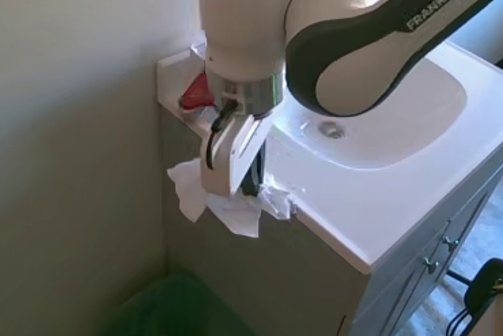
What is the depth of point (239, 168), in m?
0.602
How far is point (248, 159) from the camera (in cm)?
62.2
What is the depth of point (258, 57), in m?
0.539
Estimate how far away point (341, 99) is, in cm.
46.8
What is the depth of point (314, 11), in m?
0.483
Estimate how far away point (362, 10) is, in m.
0.460
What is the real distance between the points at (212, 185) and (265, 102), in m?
0.107
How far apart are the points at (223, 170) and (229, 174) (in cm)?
0.9
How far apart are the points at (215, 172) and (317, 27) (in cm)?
19.9
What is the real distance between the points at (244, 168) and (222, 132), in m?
0.069
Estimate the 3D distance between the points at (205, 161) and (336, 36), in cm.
20.7
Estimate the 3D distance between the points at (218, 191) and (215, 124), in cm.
8.2
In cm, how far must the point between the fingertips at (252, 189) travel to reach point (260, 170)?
3.8
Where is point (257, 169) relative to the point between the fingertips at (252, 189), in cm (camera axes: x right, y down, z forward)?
1.0, -3.0, -3.7
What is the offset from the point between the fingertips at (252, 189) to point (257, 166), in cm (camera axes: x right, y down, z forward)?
1.0, -3.3, -4.1
